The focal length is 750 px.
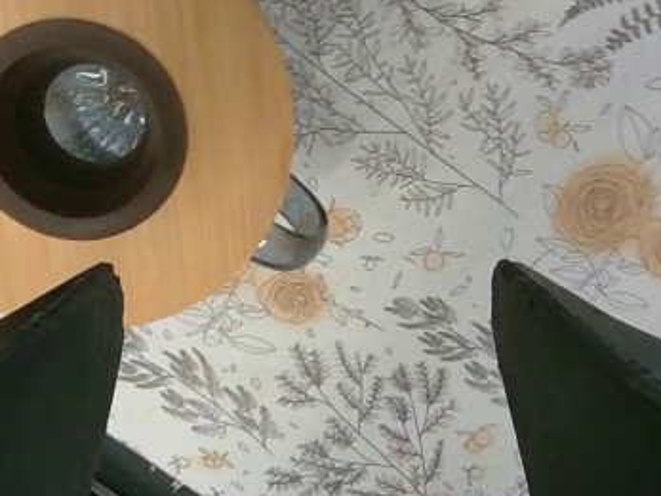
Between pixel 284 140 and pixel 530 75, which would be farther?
pixel 530 75

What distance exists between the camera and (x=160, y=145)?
202mm

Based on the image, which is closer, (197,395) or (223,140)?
(223,140)

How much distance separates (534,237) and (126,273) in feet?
0.63

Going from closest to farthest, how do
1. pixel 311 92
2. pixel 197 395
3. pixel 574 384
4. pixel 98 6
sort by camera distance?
pixel 574 384 → pixel 98 6 → pixel 311 92 → pixel 197 395

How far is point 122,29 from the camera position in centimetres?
18.7

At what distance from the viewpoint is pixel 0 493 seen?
93 mm

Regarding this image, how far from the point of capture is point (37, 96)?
0.21 m

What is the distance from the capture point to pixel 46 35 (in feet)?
0.62

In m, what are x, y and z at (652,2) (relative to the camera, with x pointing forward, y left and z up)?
(0.295, -0.130, 0.099)

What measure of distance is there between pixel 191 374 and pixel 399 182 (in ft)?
0.44

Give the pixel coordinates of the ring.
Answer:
(212,46)

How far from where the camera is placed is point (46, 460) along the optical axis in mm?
108

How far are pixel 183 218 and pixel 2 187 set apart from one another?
0.05m

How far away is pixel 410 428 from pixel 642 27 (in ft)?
0.69

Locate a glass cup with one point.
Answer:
(296, 226)

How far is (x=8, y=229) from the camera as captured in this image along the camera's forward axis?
208 millimetres

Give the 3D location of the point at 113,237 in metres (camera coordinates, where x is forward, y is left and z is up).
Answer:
(0.210, 0.061, 0.003)

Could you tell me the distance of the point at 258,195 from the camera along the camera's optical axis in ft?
0.68
